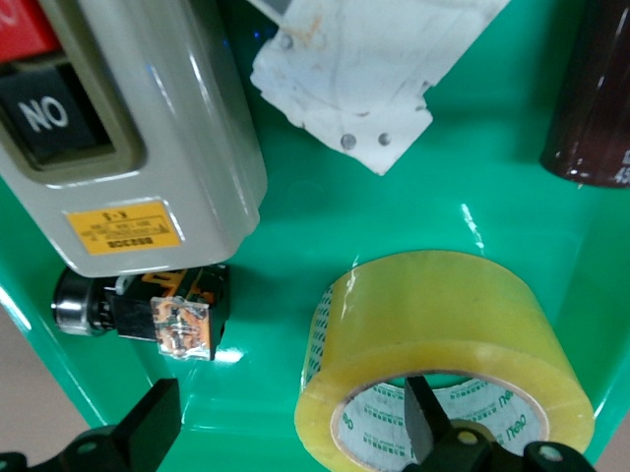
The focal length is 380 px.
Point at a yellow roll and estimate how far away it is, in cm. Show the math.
Position in the image: (425, 312)
Edges: (303, 372), (558, 345)
Size in pixels = √((558 - 303)² + (372 - 345)²) = 256 px
True size ≈ 9.3 cm
Distance = focal length · true size / size in pixels = 380 · 9.3 / 256 = 13.8 cm
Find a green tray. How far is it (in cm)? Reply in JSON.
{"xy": [333, 216], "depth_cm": 15.3}
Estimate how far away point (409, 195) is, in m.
0.144
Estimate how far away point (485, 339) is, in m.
0.124
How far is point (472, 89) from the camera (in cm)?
12.1
